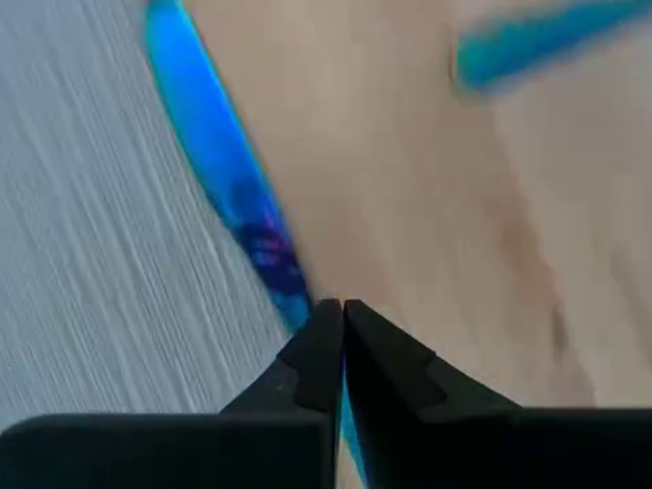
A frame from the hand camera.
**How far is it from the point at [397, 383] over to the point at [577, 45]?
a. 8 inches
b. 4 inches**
b

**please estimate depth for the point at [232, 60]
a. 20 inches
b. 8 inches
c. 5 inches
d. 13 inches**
c

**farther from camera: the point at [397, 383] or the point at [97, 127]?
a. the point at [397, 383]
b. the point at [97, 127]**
b

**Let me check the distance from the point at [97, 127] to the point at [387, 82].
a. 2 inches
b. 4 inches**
b

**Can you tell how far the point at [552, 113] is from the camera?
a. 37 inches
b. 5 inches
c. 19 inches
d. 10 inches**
b

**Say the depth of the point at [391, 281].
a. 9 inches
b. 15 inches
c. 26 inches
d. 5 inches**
d

